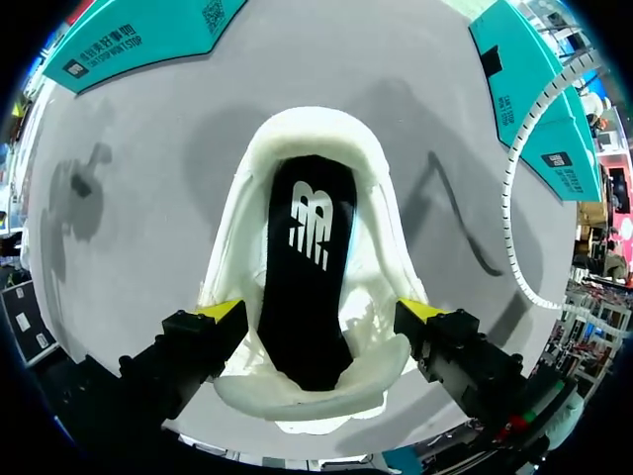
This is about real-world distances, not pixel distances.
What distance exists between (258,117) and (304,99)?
0.152 ft

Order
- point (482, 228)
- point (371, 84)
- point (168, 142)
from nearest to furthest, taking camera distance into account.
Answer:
point (168, 142) → point (371, 84) → point (482, 228)

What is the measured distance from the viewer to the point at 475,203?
7.96 inches

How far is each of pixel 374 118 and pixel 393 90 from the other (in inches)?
1.90

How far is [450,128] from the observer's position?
0.193 metres

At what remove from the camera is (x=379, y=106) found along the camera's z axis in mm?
182

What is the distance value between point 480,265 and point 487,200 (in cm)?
8.4

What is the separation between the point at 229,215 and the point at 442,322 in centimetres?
10.8

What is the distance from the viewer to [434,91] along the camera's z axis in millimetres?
188

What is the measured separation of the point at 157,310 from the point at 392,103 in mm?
339

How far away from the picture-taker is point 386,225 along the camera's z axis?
0.104 meters

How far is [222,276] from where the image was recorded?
0.095 m

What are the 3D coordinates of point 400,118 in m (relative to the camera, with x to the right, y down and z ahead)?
(0.082, -0.113, 0.185)

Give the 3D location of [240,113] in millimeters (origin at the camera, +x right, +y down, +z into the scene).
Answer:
(-76, -108, 167)

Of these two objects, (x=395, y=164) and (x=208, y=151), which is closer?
(x=208, y=151)

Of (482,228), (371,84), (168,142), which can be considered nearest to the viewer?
(168,142)

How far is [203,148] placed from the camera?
0.543ft

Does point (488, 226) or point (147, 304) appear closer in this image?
point (147, 304)

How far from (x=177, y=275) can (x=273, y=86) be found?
209 millimetres

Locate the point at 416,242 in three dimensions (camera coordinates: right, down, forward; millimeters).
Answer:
(96, 15, 195)

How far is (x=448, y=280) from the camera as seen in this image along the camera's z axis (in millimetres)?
203

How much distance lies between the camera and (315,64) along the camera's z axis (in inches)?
6.75
